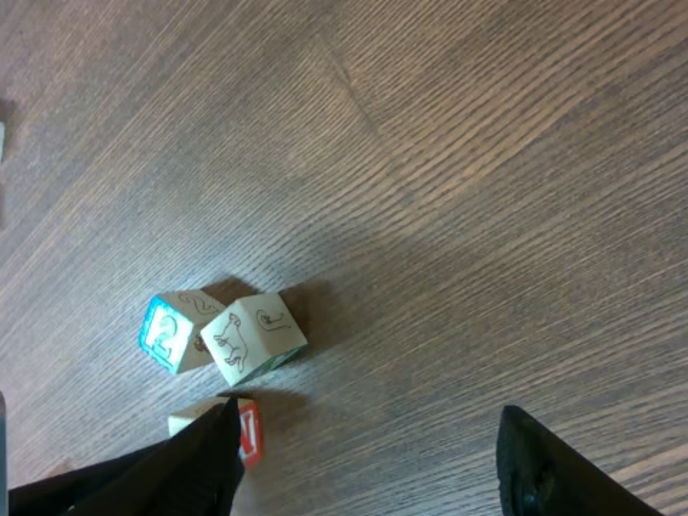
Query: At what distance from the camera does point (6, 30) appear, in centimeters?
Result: 32.6 cm.
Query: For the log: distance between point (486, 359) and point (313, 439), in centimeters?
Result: 9.5 cm.
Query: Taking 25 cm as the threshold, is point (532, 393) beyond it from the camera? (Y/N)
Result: N.
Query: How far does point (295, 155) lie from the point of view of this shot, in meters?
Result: 0.223 m.
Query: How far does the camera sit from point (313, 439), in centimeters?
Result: 22.5 cm.
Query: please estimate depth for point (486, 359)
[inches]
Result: 7.3 in.
